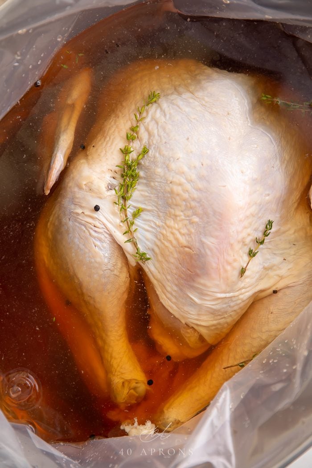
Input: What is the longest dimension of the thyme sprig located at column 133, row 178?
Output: about 14.0 cm
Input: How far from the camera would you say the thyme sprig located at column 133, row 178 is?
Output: about 49.1 cm
